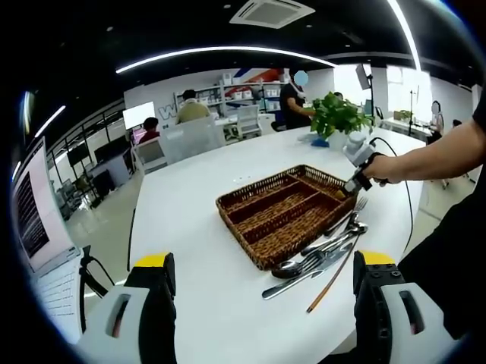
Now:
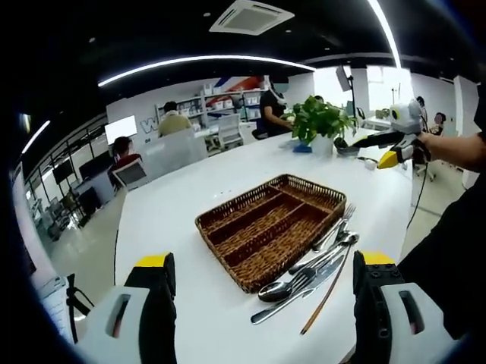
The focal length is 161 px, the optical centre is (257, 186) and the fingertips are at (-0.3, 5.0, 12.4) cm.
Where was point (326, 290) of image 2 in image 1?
[334, 273]
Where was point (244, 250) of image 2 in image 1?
[261, 230]
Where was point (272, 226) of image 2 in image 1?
[289, 210]
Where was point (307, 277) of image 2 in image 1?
[317, 259]
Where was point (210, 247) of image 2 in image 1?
[229, 226]
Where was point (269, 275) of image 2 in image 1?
[283, 254]
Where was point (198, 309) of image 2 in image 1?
[213, 282]
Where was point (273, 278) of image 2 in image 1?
[286, 257]
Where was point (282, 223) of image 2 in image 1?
[298, 208]
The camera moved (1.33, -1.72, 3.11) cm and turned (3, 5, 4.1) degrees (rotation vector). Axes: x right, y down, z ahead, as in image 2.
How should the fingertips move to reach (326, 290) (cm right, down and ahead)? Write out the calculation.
Match in image 1: (334, 273)
Lens distortion: too large to triangulate
Estimated depth ≈ 23.0 cm
Right of the camera ≈ 12.8 cm
Down from the camera ≈ 19.3 cm
From the fingertips = (right, down, depth) - fingertips = (12.8, 19.3, 23.0) - (-0.3, 5.0, 12.4) = (13.1, 14.3, 10.6) cm
Would closing now pinch that exact spot? no
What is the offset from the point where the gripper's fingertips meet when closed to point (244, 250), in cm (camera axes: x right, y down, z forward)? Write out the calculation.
Match in image 1: (261, 230)
Lens distortion: too large to triangulate
Estimated depth ≈ 32.0 cm
Right of the camera ≈ -2.9 cm
Down from the camera ≈ 13.6 cm
From the fingertips = (right, down, depth) - fingertips = (-2.9, 13.6, 32.0) - (-0.3, 5.0, 12.4) = (-2.6, 8.6, 19.6) cm
Would closing now pinch that exact spot? no
